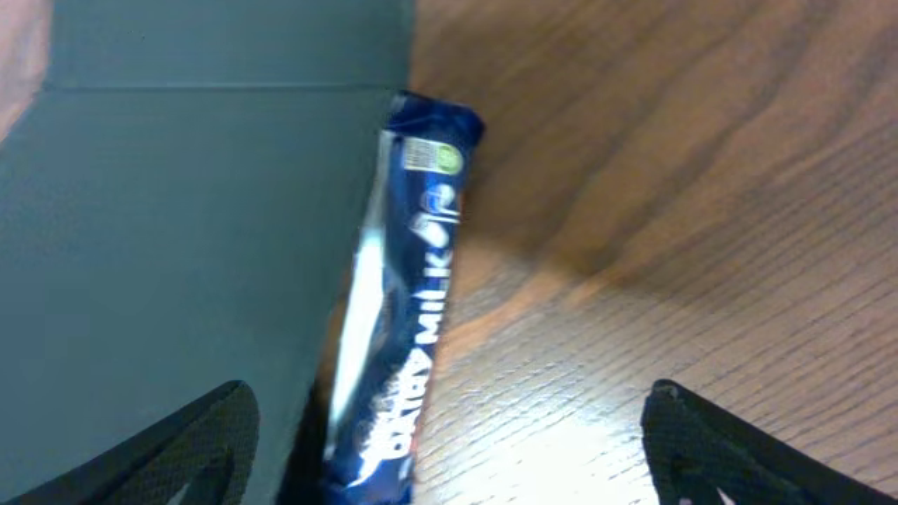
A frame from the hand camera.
Would the hand remain short of the blue packet seen at <431, 133> following a 10 centimetres forward move along its axis? Return a boolean.

false

How much should the claw move across and up or down to aim at the blue packet seen at <431, 133>, in centimetres? Positive means right and down.

[-0.5, -4.4]

